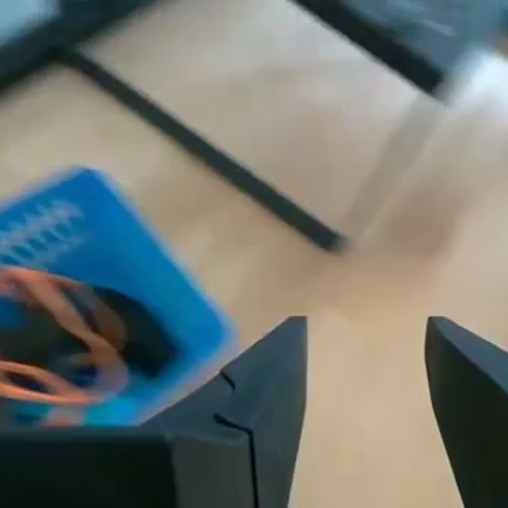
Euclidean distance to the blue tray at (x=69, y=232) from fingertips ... 20 cm
